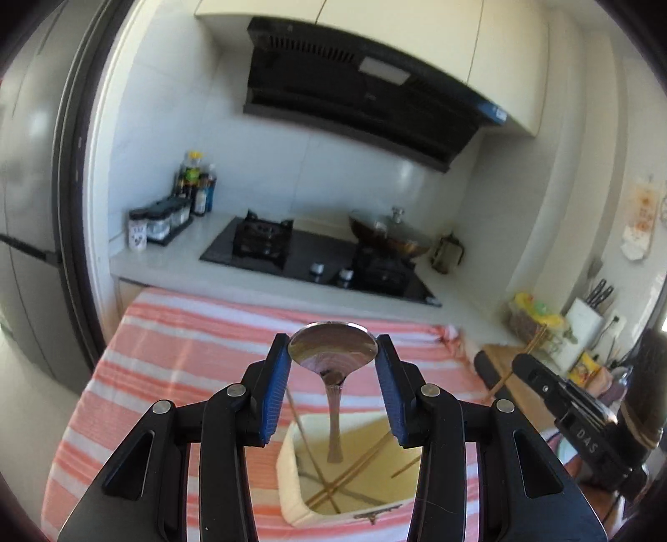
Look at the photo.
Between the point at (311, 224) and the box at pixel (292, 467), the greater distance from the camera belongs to the point at (311, 224).
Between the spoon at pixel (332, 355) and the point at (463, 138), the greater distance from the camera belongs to the point at (463, 138).
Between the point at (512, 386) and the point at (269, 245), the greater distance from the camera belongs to the point at (269, 245).
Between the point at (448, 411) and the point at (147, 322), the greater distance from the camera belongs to the point at (147, 322).
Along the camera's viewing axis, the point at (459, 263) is 109.7 centimetres out.
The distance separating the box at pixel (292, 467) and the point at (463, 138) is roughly 113.7 centimetres.
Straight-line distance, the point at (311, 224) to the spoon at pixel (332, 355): 104.2 centimetres.
